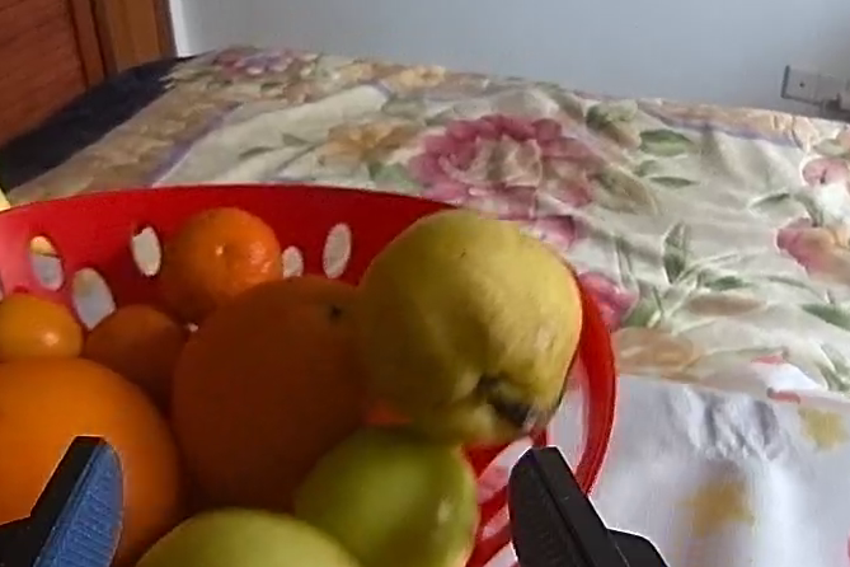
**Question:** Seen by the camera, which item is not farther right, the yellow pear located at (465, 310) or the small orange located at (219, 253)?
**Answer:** the small orange

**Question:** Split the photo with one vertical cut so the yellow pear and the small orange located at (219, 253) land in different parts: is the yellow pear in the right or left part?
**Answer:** right

